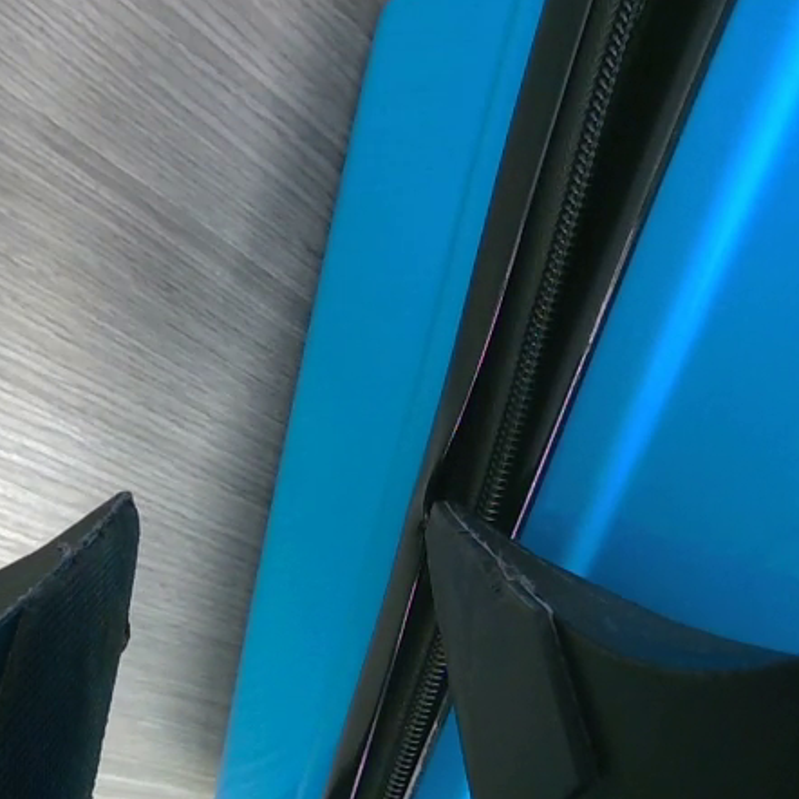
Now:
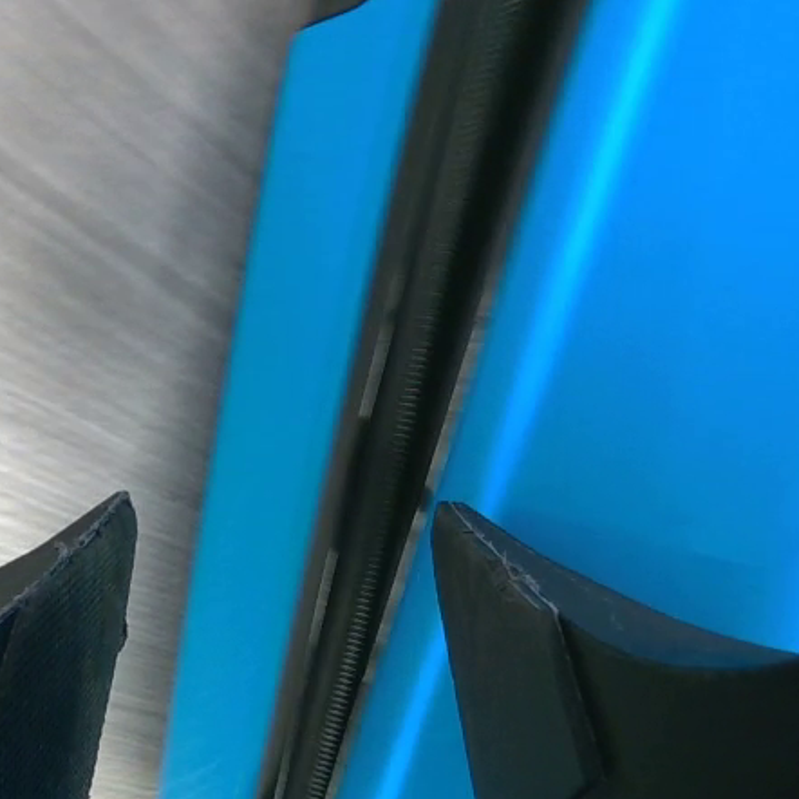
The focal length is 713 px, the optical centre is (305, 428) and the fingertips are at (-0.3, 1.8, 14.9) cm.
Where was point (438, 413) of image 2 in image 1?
[541, 431]
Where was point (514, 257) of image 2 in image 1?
[632, 270]
